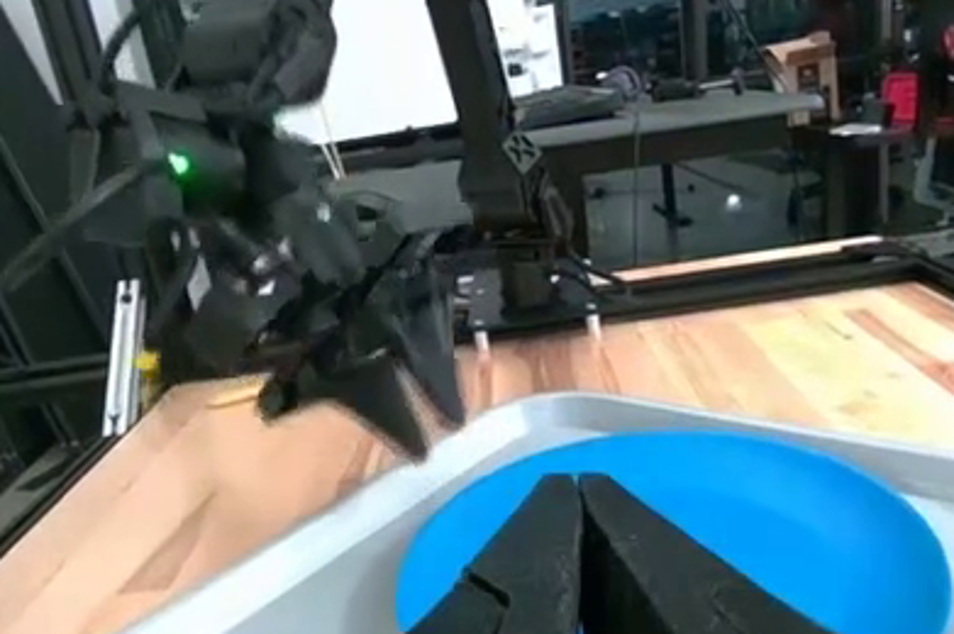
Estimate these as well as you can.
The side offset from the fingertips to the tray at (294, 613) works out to 4.8 inches to the left.
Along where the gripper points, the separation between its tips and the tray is 9.2 inches.
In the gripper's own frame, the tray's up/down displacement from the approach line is 7.9 inches down.
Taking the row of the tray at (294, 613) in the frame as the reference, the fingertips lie above it.
